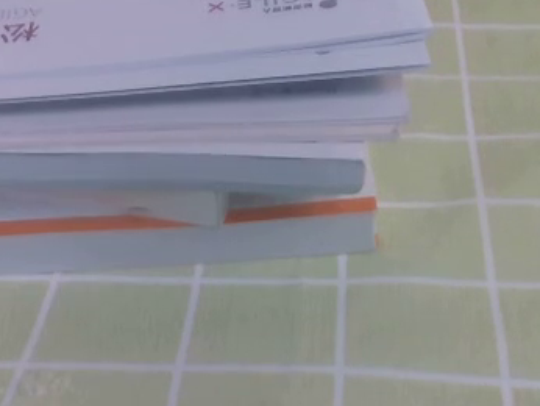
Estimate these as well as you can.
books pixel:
[88, 97]
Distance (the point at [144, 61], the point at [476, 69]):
16.1 centimeters
